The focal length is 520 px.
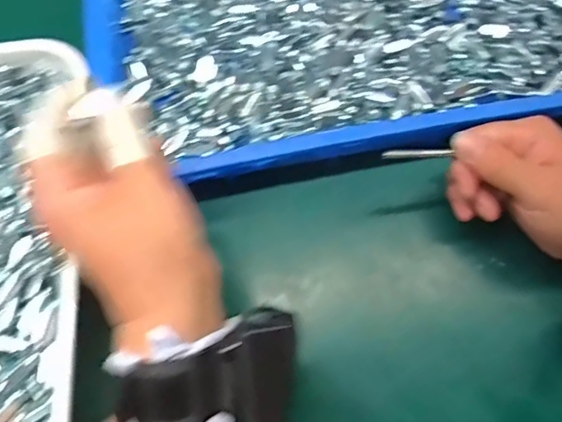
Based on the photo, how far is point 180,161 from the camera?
0.406 metres

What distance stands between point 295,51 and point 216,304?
22.8cm

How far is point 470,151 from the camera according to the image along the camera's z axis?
32.8 cm

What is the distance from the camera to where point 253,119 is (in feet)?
1.384

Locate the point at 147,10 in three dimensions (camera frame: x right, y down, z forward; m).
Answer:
(-0.118, -0.182, 0.473)

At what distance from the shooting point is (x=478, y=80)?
39.1 centimetres

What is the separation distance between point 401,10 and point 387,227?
0.197 meters

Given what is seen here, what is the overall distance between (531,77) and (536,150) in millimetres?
98

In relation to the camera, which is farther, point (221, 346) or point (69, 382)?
point (69, 382)

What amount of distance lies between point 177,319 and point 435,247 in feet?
0.704

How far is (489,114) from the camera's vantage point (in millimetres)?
377

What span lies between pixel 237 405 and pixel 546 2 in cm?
39.1

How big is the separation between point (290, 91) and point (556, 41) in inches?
8.72

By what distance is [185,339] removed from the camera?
0.880 ft

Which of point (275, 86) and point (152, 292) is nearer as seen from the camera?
point (152, 292)

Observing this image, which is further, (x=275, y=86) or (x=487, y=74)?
(x=275, y=86)

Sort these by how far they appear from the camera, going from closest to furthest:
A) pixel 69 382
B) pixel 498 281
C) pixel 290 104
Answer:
pixel 69 382, pixel 498 281, pixel 290 104

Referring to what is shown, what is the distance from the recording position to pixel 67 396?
0.337 meters

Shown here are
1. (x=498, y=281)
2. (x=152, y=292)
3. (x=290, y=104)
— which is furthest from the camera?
(x=290, y=104)

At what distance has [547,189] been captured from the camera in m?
0.311

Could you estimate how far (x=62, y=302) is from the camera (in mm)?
351

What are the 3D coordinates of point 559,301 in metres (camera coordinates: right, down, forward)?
(0.200, 0.064, 0.361)

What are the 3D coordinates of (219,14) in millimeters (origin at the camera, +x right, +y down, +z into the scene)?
(-52, -173, 455)
